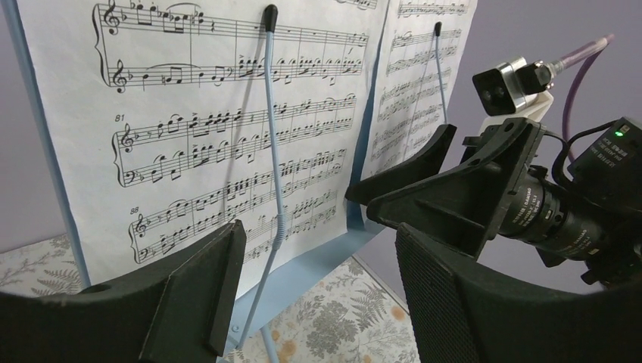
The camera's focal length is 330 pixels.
Q1. Is the spot at (82,202) nearer to the camera than the spot at (381,24), or the other way round?
A1. spot at (82,202)

Q2. Measure the straight-line distance from the spot at (91,38) to the spot at (455,325). (in inches) Just the number.
A2. 5.6

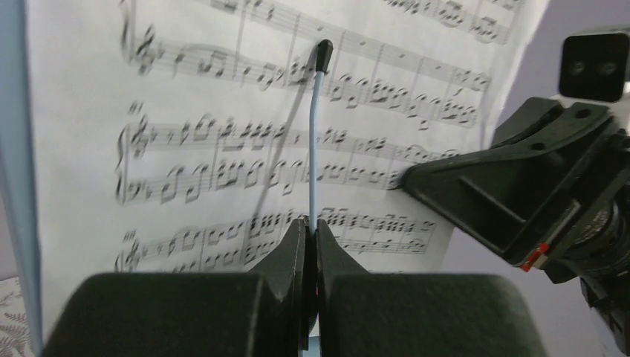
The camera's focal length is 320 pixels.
Q3. Is the spot at (444,58) nearer to the camera than the spot at (610,67), or the other way round?
A3. spot at (444,58)

Q4. Measure the straight-line distance from the spot at (432,153) to the spot at (452,62). (in inches) Just the number.
A4. 1.8

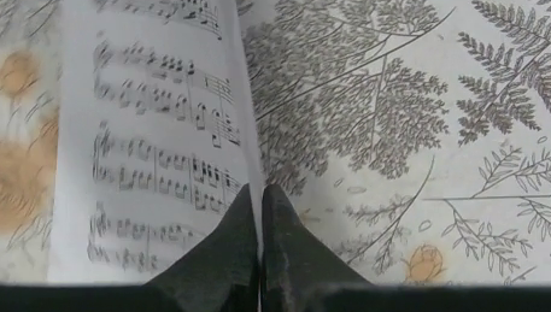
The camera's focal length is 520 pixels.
Q5. Measure the straight-line distance from the spot at (300,139) to the spot at (57,230). (in inches) Just the number.
A5. 5.0

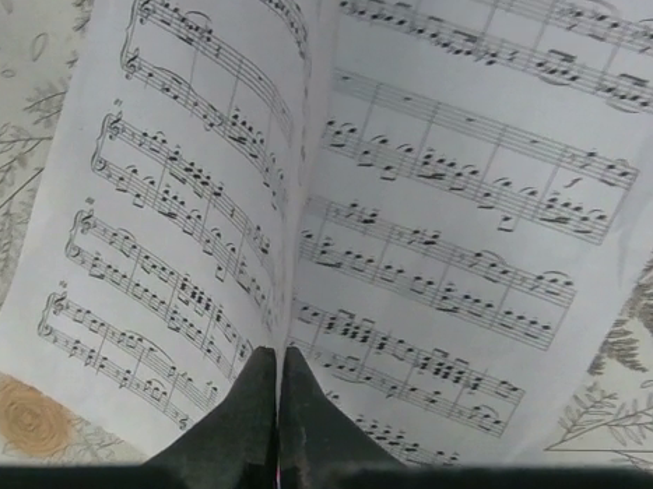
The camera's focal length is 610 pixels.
Q6. Measure the straight-line distance from the spot at (230,104) to the spot at (594,355). (in inches) Just the number.
A6. 6.4

